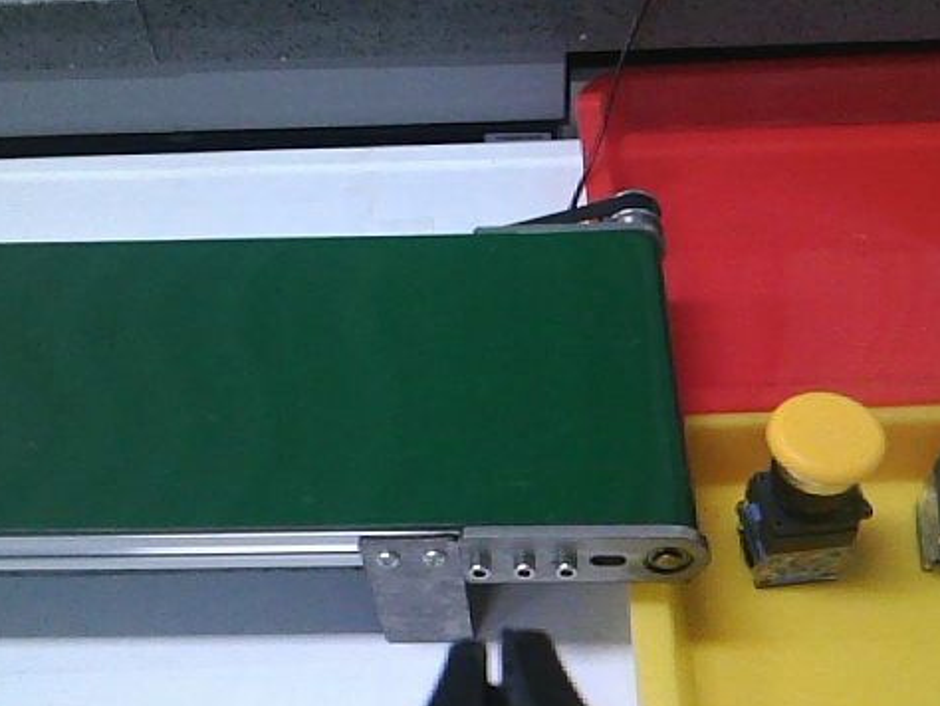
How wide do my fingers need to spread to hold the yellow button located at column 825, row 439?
around 3.6 cm

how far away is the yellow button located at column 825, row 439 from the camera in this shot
around 32.2 cm

